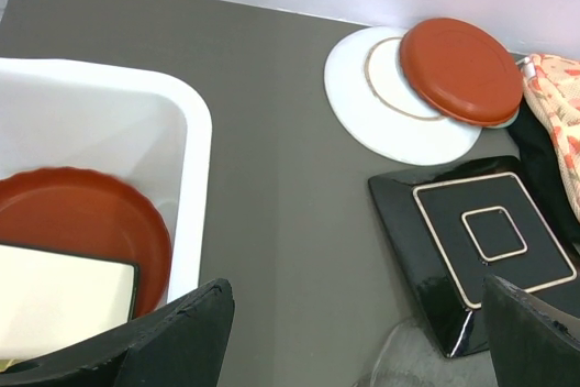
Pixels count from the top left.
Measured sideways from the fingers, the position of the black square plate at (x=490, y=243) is 0.140 m to the right.
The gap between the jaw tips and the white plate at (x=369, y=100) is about 0.387 m.
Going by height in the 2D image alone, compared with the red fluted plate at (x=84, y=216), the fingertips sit lower.
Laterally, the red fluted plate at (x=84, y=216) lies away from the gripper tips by 0.236 m to the left.
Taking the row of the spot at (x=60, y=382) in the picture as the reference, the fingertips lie above it.
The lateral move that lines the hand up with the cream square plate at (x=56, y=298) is 0.222 m to the left.
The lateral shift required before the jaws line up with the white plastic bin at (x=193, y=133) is 0.109 m to the left.
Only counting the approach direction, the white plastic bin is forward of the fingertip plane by 0.152 m.
